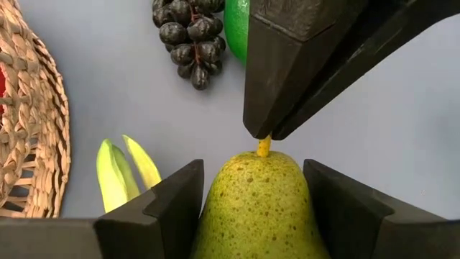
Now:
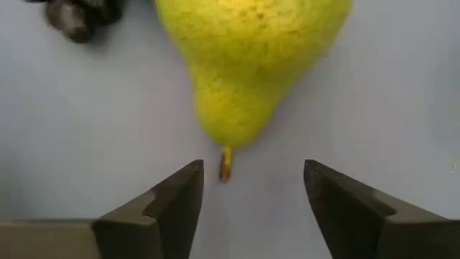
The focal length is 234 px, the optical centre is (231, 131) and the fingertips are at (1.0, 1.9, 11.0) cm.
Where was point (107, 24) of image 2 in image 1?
[214, 77]
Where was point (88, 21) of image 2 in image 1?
[209, 77]
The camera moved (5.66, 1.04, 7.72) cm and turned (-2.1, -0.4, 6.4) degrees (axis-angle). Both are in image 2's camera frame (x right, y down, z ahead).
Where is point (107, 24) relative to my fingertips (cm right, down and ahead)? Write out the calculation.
Match in image 1: (214, 77)
Lens distortion: small
Without the rotation = (214, 77) rotated by (2.1, 0.4, -6.4) degrees = (209, 70)
Parallax in x = 209 - 107 = 102 px
Pixels from centre = 209 - 231 = -22 px
Depth = (focal length * move right - pixels from centre * move ahead) / parallax = (234 * 5.66 - (-22) * 7.72) / 102 = (1324.44 - (-169.84)) / 102 = 1494.28 / 102 = 14.6 cm
Right of the camera ≈ -7.9 cm
Down from the camera ≈ -6.8 cm
Offset = (right, down, depth) - fingertips = (-7.9, -6.8, 14.6) - (1.0, 1.9, 11.0) = (-8.9, -8.7, 3.6) cm
Between the fingers? no
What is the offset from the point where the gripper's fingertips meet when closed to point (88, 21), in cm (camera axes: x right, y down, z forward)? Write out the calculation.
Match in image 1: (209, 77)
Lens distortion: small
Without the rotation = (209, 77) rotated by (2.1, 0.4, -6.4) degrees = (204, 71)
Parallax in x = 204 - 88 = 116 px
Pixels from centre = 204 - 231 = -27 px
Depth = (focal length * move right - pixels from centre * move ahead) / parallax = (234 * 5.66 - (-27) * 7.72) / 116 = (1324.44 - (-208.44)) / 116 = 1532.88 / 116 = 13.2 cm
Right of the camera ≈ -8.2 cm
Down from the camera ≈ -6.3 cm
Offset = (right, down, depth) - fingertips = (-8.2, -6.3, 13.2) - (1.0, 1.9, 11.0) = (-9.2, -8.2, 2.2) cm
Between the fingers? no
